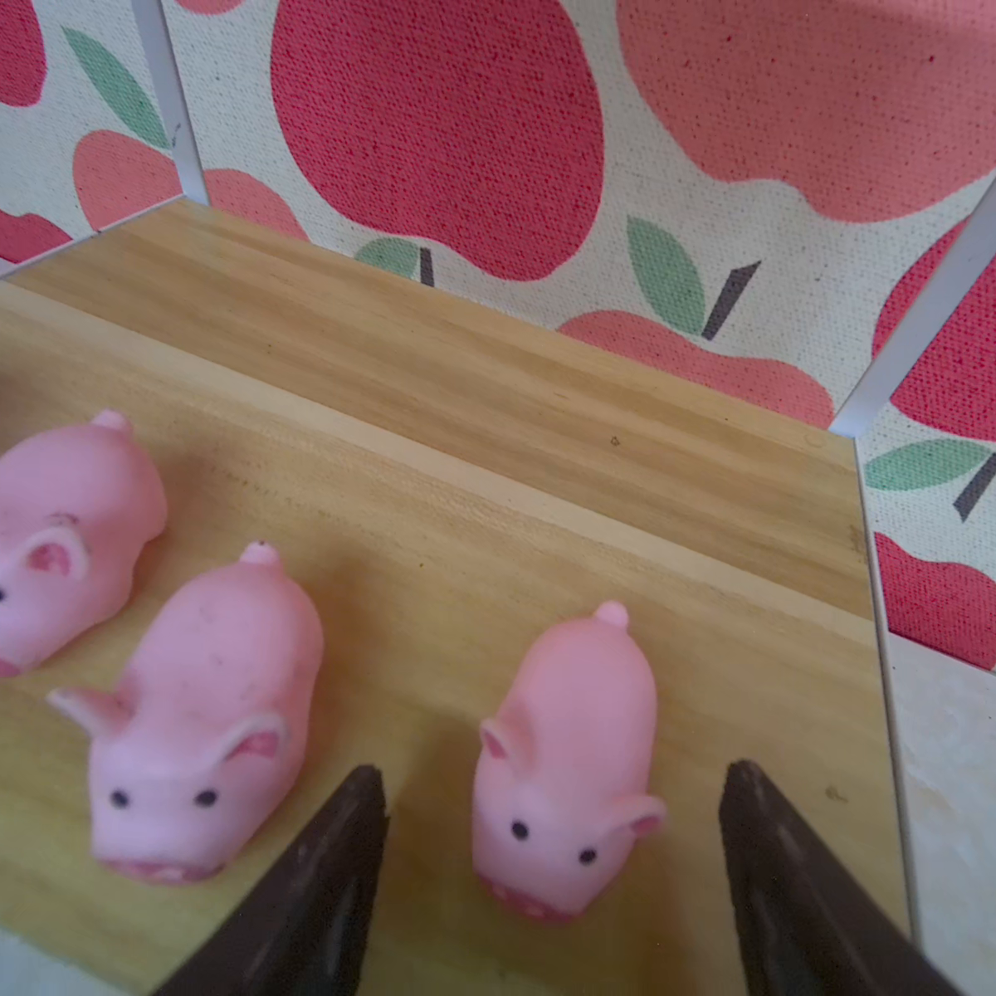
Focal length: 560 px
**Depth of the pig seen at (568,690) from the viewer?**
About 9.9 cm from the camera.

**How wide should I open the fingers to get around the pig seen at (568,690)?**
roughly 3.0 cm

